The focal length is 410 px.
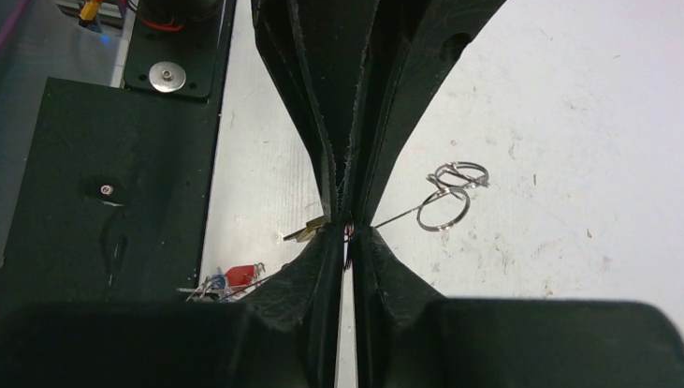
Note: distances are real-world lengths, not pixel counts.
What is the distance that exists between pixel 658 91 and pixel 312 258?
26.23 inches

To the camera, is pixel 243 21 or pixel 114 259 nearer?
pixel 114 259

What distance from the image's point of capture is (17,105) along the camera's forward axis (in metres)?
0.319

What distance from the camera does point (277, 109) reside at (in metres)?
0.382

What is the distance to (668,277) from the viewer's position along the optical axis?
0.487m

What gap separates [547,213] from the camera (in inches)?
17.80

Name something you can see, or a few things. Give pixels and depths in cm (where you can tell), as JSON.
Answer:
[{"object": "fine silver wire", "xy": [400, 215]}, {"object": "blue tag", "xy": [216, 280], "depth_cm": 33.4}]

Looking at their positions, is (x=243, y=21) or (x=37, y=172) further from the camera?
(x=243, y=21)

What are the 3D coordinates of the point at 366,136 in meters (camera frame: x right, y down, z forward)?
(0.007, -0.017, 0.118)

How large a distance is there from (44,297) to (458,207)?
1.180 feet

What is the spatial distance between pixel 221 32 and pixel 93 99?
0.126 m

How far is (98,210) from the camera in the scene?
1.040 feet

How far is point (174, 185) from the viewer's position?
0.338 metres

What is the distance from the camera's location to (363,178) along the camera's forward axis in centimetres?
12.9

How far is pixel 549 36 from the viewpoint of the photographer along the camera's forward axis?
51.5 centimetres

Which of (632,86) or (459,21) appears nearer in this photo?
(459,21)

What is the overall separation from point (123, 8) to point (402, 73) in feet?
1.154

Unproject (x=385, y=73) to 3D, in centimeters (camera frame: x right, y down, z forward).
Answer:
(1.1, -3.0, 10.1)
